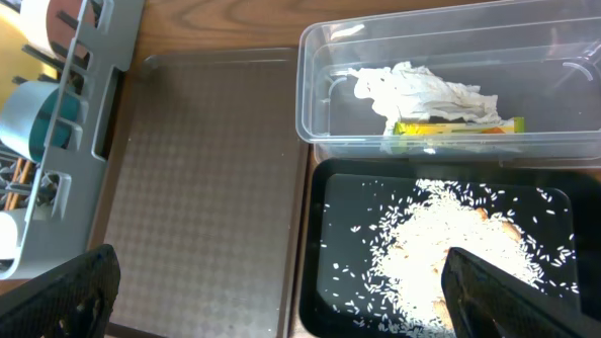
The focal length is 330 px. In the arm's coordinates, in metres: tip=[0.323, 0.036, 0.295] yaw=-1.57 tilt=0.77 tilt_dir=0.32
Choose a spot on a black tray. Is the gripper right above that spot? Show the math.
Black tray: pixel (575, 189)
Where the gripper would land: (354, 260)
Gap right in the image: about 0.220 m
Gap up in the image: about 0.069 m
Image right, in the arm's axes = (cos(yaw), sin(yaw)) = (cos(-1.57), sin(-1.57)) = (0.001, -1.000)
Image up, in the arm's axes = (-sin(yaw), cos(yaw)) = (1.000, 0.001)
Move = gap right * image right + gap up * image up = 0.220 * (0.001, -1.000) + 0.069 * (1.000, 0.001) = (0.069, -0.220) m
New position = tip + move = (0.323, 0.036) + (0.069, -0.220) = (0.392, -0.184) m
Distance to move = sqrt(0.069^2 + (-0.220)^2) = 0.231 m
Lined up (within 0.02 m)? 0.231 >= 0.02, so no
